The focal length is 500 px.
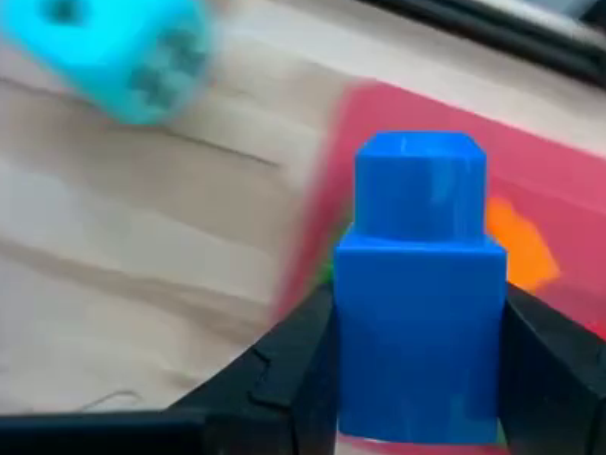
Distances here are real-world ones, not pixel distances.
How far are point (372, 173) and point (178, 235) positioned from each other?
10.17 inches

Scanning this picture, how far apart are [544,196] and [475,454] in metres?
0.17

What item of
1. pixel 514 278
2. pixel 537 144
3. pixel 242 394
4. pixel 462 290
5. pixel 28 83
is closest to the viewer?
pixel 242 394

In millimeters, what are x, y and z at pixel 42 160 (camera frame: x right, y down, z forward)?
(-164, -43, 342)

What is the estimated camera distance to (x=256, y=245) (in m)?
0.33

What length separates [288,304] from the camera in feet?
1.05

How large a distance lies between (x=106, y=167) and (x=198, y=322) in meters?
0.12

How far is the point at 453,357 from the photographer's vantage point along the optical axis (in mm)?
88

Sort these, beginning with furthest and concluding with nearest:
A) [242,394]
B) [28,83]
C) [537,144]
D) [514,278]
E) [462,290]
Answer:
[28,83] > [537,144] > [514,278] > [462,290] > [242,394]

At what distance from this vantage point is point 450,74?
1.092 ft

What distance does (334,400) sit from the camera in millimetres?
88

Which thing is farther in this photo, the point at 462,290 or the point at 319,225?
the point at 319,225

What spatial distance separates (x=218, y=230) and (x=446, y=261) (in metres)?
0.26

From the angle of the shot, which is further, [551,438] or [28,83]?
[28,83]

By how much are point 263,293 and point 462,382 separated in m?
0.24

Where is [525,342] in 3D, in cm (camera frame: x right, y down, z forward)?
(3.6, 1.9, 7.6)

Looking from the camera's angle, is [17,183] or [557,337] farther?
[17,183]

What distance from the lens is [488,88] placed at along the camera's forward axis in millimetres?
330

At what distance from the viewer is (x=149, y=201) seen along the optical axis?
13.19 inches

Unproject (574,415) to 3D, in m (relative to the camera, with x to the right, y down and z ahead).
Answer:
(0.036, 0.025, 0.061)

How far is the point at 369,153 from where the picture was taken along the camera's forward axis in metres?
0.09

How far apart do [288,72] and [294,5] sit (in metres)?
0.05

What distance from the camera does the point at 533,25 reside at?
12.70 inches
